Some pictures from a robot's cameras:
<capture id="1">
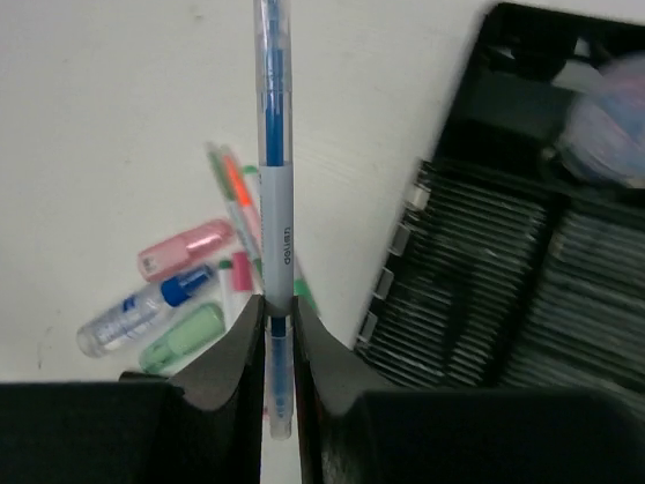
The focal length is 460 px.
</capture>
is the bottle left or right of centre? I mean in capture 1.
Left.
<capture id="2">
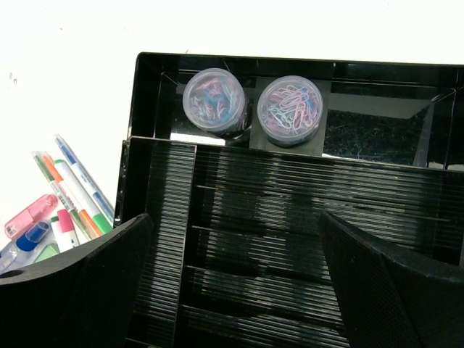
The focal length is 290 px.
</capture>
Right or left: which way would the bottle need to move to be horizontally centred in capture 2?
Right.
